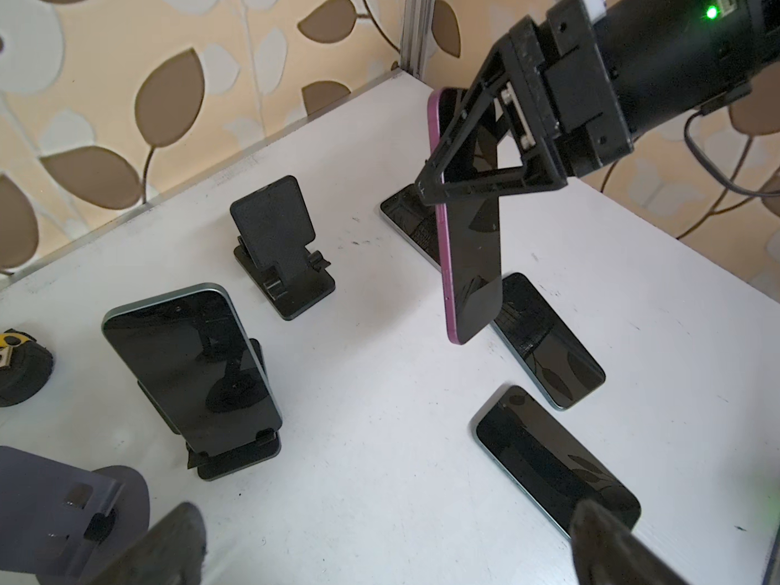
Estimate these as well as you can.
Would at least one of these be false in the camera view: 'the slim purple-edged phone is left of the gripper', 'the gripper is right of the slim purple-edged phone'? Yes
If the slim purple-edged phone were removed, would the number of items to the right of the gripper, from the camera's view, go down? Yes
